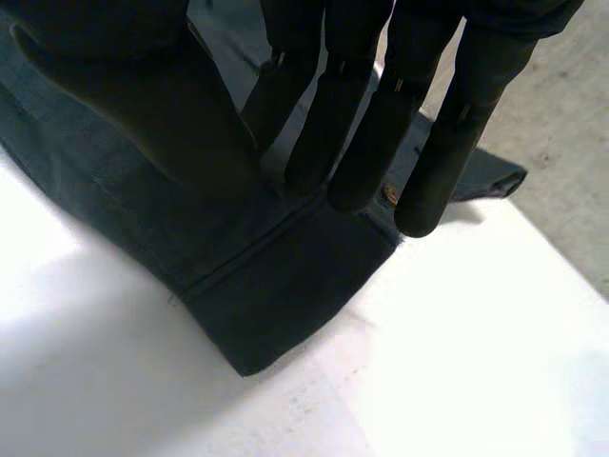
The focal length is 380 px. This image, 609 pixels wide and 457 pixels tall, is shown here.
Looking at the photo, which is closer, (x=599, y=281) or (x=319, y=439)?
(x=319, y=439)

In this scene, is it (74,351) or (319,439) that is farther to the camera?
(319,439)

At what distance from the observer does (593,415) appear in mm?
284

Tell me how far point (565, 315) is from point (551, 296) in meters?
0.023

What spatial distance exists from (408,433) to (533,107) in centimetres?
55.7

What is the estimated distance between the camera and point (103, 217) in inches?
6.06

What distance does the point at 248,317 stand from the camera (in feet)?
0.494

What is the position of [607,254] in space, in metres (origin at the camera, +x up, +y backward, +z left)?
(-0.042, -0.531, -0.438)

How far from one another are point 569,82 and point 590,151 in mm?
103

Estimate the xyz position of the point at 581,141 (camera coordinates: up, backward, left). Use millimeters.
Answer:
(119, -527, -399)

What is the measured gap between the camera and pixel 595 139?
518mm

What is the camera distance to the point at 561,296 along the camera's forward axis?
429 millimetres

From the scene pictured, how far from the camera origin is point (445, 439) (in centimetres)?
18.5

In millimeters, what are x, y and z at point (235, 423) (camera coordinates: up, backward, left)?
(-71, -134, 24)

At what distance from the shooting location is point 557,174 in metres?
0.552

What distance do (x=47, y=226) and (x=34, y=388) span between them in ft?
0.199

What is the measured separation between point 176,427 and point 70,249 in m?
0.076

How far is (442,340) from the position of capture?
9.30 inches

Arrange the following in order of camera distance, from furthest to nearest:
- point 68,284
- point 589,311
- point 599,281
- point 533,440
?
point 599,281 > point 589,311 > point 533,440 > point 68,284

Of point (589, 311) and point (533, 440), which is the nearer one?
point (533, 440)

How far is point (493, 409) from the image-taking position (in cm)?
22.0

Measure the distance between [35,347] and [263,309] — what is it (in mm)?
78

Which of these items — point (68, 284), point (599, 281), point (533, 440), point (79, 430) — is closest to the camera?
point (79, 430)
